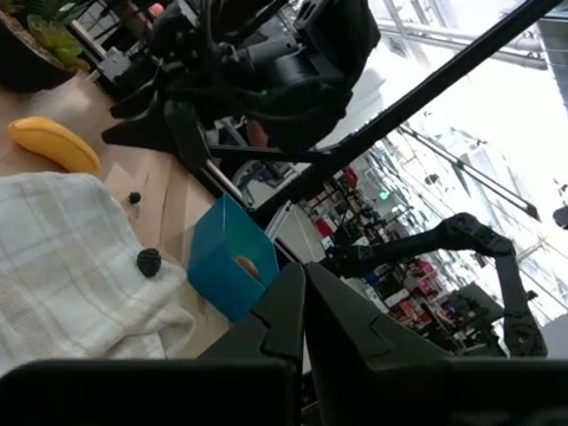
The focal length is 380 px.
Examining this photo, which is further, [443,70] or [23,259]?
[443,70]

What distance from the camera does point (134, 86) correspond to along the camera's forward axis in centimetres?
70.3

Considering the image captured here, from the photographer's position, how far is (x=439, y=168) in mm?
4378

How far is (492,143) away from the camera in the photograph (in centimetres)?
396.8

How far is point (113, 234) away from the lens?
1.176 ft

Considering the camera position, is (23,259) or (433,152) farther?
(433,152)

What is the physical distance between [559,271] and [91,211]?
4374mm

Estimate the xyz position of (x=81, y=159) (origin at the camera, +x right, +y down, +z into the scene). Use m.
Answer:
(-0.214, -0.057, 0.398)

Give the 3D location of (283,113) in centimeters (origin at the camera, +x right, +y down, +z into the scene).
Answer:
(-0.1, -9.4, 36.3)

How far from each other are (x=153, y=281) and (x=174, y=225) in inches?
8.13

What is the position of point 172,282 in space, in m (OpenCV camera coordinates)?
(-0.108, 0.067, 0.368)

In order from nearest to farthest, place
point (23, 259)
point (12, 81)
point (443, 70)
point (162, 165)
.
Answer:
point (23, 259), point (12, 81), point (162, 165), point (443, 70)

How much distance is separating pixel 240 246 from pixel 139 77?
1.198ft

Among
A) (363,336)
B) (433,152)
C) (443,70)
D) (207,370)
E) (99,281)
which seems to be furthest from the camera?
(433,152)

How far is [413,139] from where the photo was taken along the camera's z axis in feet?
14.507

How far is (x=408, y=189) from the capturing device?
446.4 centimetres

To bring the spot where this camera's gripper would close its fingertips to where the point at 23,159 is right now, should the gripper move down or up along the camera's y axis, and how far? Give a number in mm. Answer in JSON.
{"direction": "up", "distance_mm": 72}

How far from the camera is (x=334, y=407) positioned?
2.99 inches

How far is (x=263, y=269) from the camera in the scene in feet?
2.042

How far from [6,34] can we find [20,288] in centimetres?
29.3

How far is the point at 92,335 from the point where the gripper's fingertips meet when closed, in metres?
0.225

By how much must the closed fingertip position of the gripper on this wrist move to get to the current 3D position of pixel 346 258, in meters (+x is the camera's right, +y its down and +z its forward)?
(0.148, 0.095, 0.861)

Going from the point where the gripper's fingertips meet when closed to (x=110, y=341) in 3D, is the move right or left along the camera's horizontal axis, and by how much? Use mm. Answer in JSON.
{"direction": "left", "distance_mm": 135}

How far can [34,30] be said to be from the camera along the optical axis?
40.3cm

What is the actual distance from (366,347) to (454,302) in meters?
3.909

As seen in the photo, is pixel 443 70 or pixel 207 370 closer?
pixel 207 370

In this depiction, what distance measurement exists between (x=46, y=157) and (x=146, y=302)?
195 millimetres
